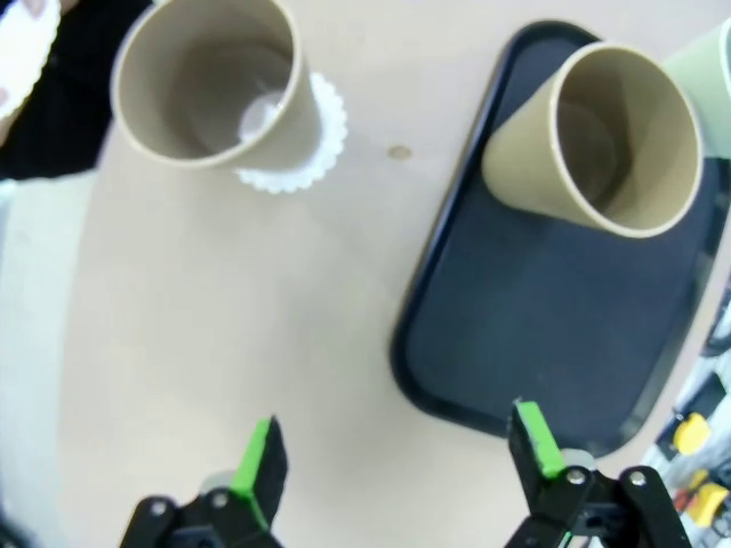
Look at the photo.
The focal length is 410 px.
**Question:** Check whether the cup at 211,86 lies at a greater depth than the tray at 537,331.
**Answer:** no

